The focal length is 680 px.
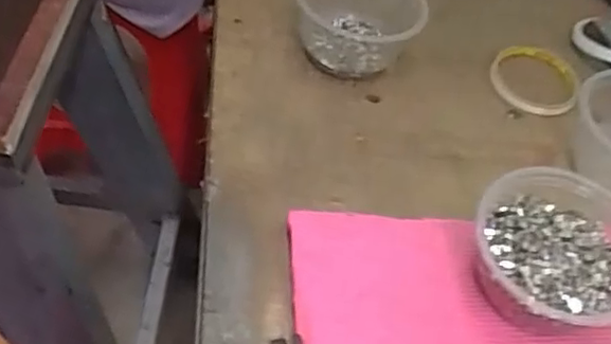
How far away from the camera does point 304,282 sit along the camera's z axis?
45.3cm

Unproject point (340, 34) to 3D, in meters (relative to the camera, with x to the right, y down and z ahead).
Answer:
(0.031, -0.124, 0.601)

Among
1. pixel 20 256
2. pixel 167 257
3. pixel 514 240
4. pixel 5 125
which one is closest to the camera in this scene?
pixel 514 240

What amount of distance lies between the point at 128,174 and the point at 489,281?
2.429 feet

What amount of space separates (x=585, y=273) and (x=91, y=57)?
1.957 feet

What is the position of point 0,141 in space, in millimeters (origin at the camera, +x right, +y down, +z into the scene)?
(-248, -25, 547)

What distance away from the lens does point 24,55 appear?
598mm

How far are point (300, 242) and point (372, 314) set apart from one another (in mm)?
68

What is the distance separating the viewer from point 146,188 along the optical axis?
1.07 m

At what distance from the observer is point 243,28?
61.5 centimetres

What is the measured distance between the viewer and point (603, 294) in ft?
1.42

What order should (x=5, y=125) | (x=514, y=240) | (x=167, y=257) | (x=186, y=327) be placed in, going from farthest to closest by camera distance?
(x=186, y=327), (x=167, y=257), (x=5, y=125), (x=514, y=240)

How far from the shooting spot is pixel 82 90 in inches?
32.26

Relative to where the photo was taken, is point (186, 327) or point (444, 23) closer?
point (444, 23)

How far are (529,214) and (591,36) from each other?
30.8 centimetres

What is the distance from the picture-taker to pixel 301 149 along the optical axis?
53.6cm

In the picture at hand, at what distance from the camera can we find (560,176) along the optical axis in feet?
1.52

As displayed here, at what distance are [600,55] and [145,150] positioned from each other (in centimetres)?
60.7

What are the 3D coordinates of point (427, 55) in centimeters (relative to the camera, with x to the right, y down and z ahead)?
(11.5, -11.1, 63.7)

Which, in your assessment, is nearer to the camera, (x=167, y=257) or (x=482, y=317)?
(x=482, y=317)

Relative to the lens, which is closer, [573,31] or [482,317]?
[482,317]

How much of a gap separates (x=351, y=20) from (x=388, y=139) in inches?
5.18

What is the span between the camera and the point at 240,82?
0.58 m
